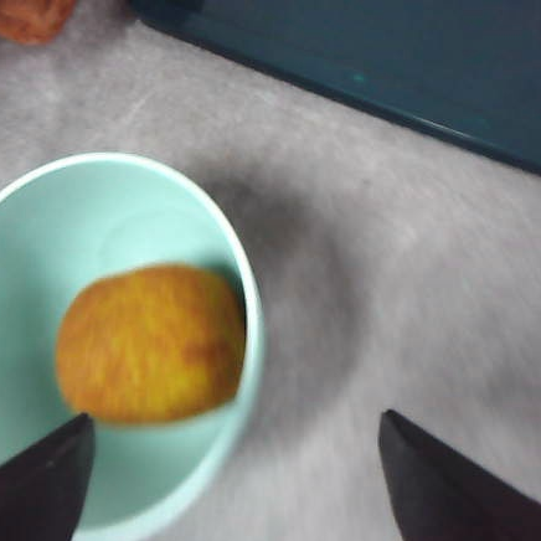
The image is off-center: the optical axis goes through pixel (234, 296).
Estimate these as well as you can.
Query: If the gripper's fingertips are the origin and the axes are the camera's (x right, y down, z forward), what are the small oval brownish-orange fruit's coordinates in m?
Result: (-0.027, -0.017, 0.054)
